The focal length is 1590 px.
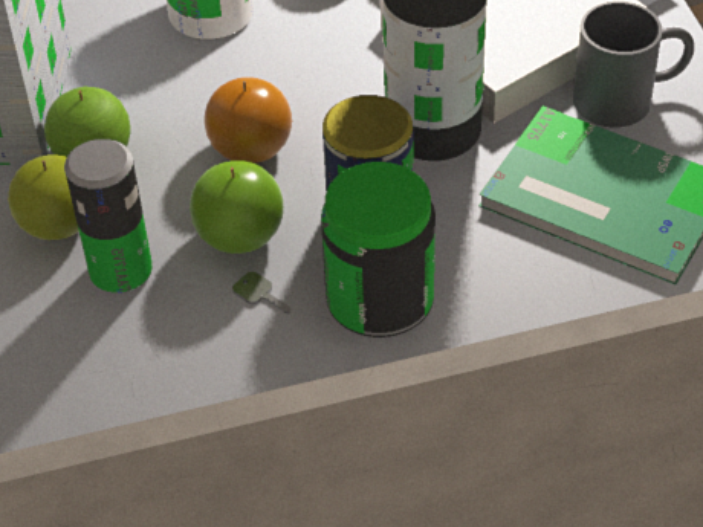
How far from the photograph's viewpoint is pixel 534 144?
55.44 inches

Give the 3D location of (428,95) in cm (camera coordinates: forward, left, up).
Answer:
(136.0, -6.6, 14.4)

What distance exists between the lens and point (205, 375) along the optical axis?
1271 mm

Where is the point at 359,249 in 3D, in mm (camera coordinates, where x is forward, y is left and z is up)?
(1211, -6, 10)

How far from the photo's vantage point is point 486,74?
1434 mm

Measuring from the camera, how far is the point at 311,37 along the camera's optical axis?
153.3 centimetres

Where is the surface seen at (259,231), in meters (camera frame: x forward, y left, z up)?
(1.313, 0.076, 0.026)

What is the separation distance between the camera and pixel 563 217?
1.350 metres

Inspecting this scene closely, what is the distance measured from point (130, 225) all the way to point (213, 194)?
7.6 cm

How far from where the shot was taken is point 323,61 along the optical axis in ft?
4.954

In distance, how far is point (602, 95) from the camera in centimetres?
141.6

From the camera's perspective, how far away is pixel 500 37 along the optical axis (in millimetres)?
1466

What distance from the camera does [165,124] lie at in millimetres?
1460
